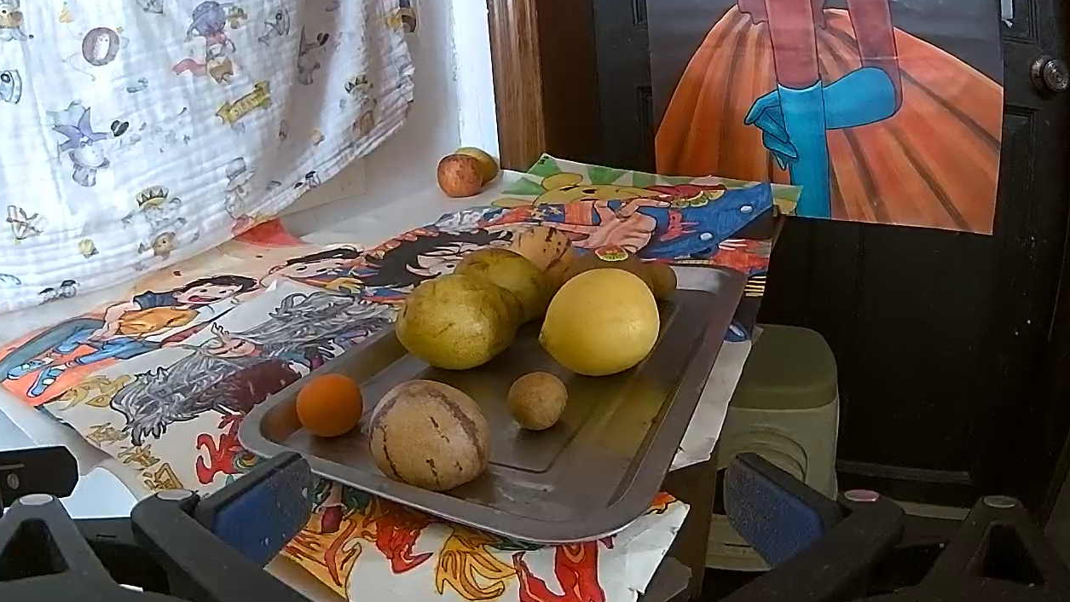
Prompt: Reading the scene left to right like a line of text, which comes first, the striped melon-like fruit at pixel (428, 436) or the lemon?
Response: the striped melon-like fruit

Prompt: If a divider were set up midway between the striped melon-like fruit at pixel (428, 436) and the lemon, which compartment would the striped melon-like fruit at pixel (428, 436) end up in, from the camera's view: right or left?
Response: left

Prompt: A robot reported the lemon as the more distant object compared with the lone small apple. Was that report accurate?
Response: no

